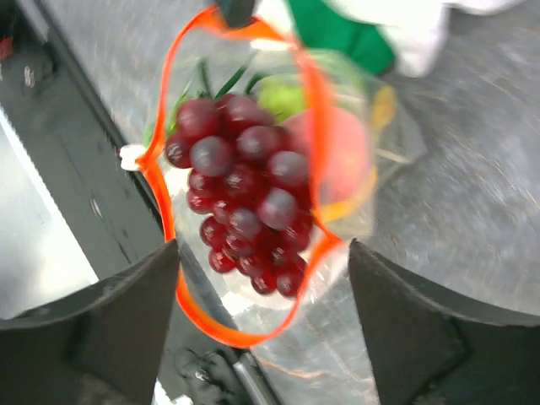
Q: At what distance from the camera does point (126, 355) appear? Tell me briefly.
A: Close to 9.2 centimetres.
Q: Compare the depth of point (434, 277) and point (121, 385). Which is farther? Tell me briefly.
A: Farther: point (434, 277)
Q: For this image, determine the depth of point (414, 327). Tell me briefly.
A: Approximately 8.3 centimetres.
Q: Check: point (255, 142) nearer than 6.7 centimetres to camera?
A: no
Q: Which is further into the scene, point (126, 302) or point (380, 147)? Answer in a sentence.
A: Point (380, 147) sits farther back.
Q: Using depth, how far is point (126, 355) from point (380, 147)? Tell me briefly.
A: approx 32.1 centimetres
